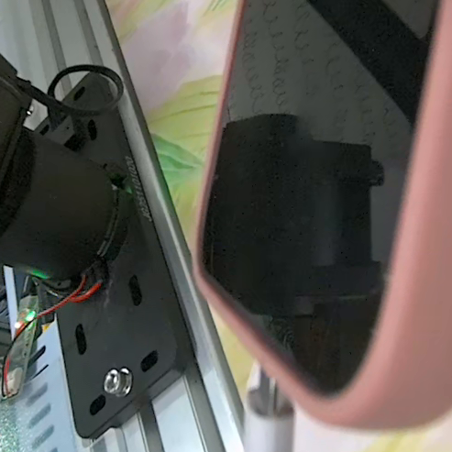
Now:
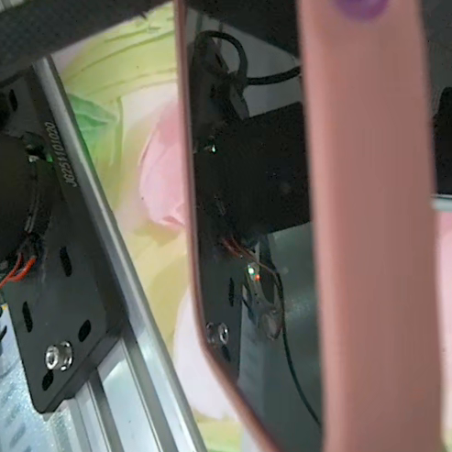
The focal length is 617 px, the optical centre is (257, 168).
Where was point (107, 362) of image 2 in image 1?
[165, 396]
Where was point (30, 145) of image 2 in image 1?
[113, 174]
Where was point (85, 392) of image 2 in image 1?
[134, 424]
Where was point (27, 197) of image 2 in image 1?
[106, 223]
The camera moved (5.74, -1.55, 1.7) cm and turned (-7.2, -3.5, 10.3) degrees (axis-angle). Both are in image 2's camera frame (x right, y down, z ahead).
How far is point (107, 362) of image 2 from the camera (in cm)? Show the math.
In image 1: (165, 396)
Lens distortion: small, but non-square pixels can throw off triangulation
Estimated depth ≈ 27.5 cm
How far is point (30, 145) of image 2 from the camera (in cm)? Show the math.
In image 1: (113, 174)
Lens distortion: small
With the camera's turn undone = (113, 174) rotated by (7.2, 3.5, -10.3) degrees = (148, 119)
Shift in x = 148 − 30 = 118 px
Pixels from centre = 148 − 257 = -109 px
Depth = (focal length × move right − pixels from centre × move ahead) ÷ shift = (617 × 5.74 − (-109) × 1.7) ÷ 118 = (3541.58 − (-185.3)) ÷ 118 = 3726.88 ÷ 118 = 31.6 cm
